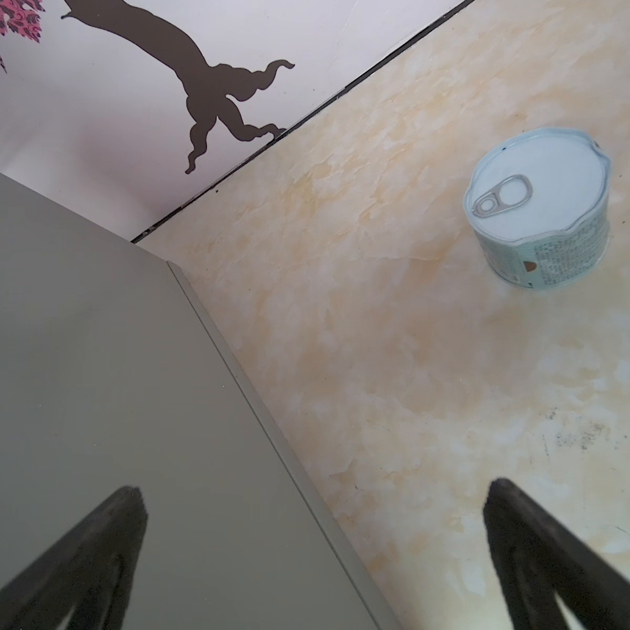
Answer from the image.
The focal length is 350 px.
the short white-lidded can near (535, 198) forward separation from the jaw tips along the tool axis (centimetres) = 14.3
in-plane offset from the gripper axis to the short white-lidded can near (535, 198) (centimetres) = 13.1 right; 4.5 up
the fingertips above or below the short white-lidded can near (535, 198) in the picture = below
